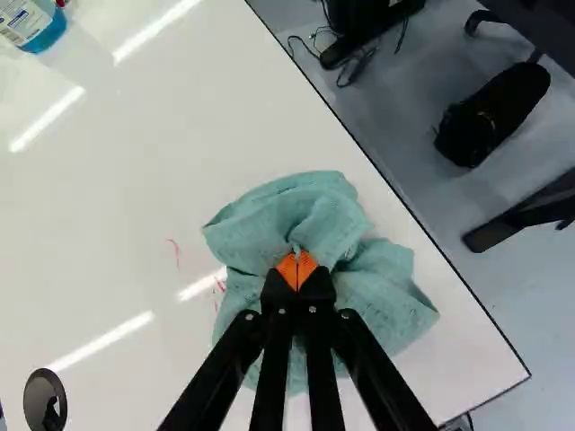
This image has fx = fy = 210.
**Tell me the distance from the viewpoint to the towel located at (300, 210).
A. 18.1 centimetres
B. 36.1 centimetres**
A

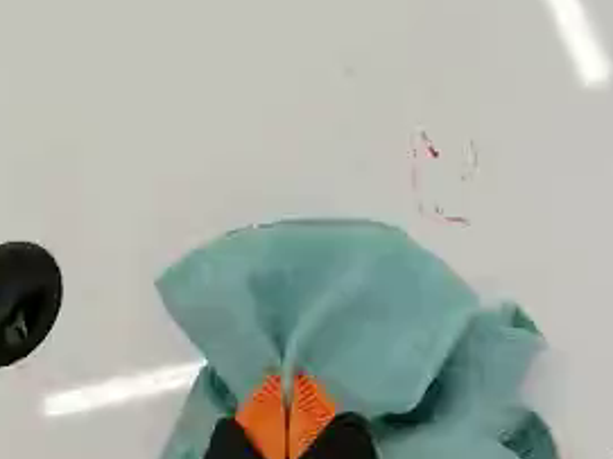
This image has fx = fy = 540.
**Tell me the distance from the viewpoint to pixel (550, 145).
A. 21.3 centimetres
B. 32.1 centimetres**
B

